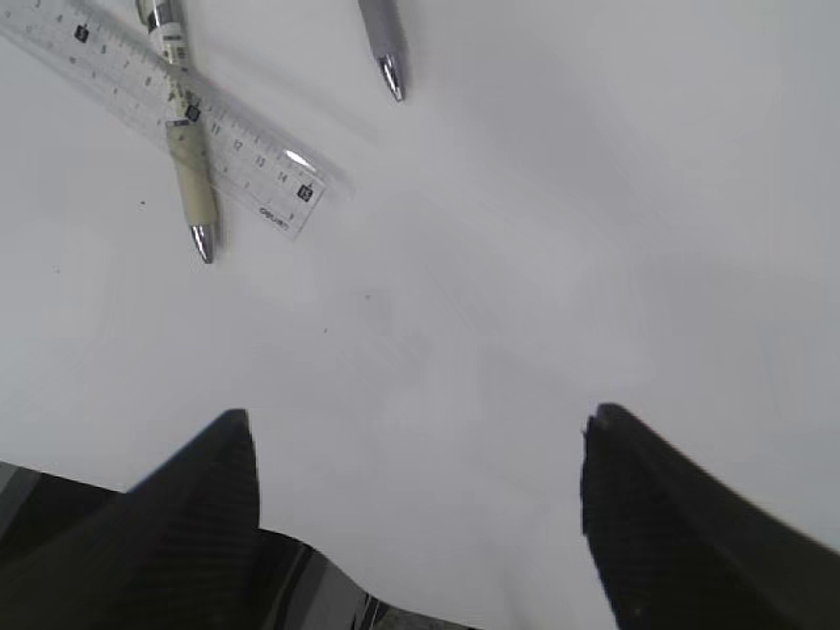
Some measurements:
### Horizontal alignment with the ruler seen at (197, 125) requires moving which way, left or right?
left

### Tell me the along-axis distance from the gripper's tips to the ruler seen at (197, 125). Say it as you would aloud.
fourteen centimetres

